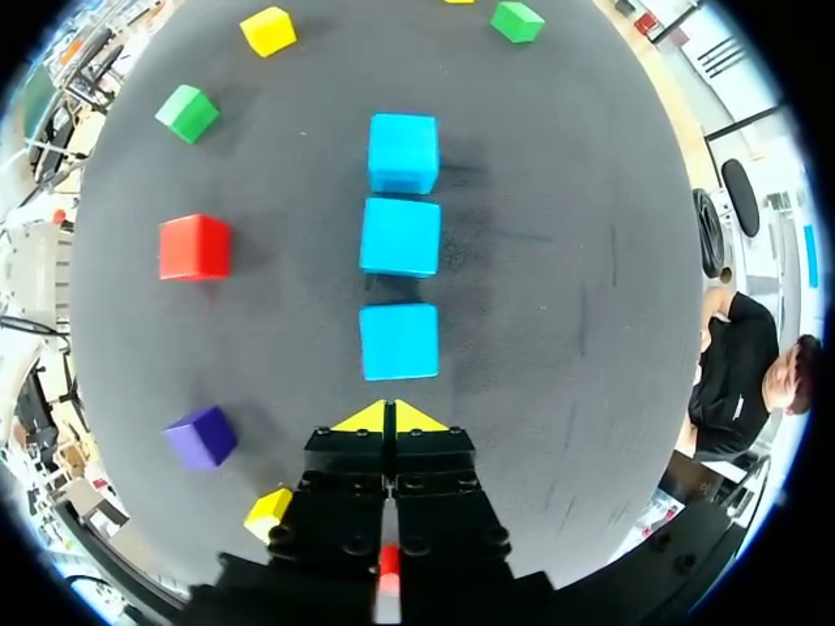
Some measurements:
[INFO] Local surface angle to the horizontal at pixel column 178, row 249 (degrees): 1
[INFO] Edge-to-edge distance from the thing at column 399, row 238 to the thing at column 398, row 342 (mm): 10
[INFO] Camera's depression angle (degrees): 83
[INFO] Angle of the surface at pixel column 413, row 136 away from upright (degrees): 88
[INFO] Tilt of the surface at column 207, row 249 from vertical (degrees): 2
